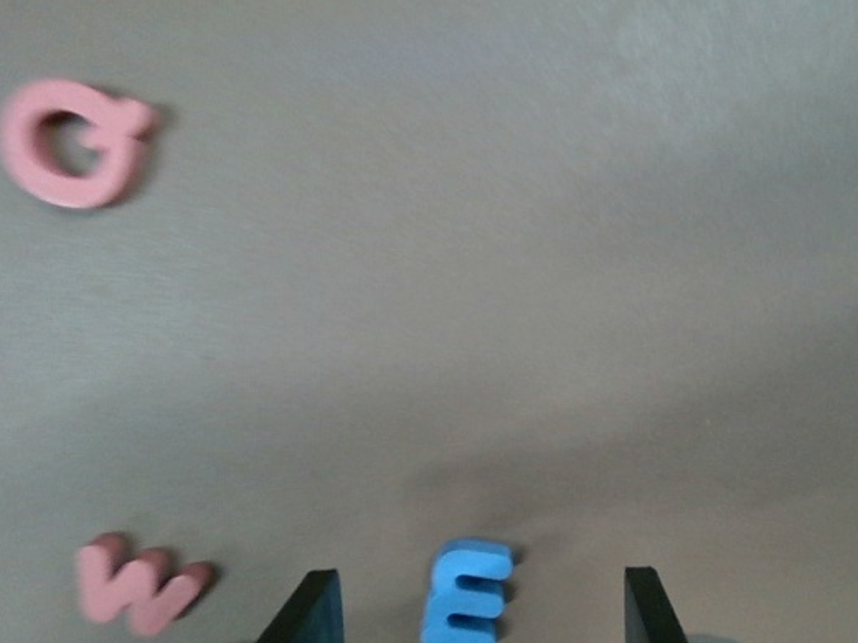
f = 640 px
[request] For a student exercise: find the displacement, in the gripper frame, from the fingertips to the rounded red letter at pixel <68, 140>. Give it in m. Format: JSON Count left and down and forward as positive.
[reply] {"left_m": 0.115, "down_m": -0.117, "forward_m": 0.025}
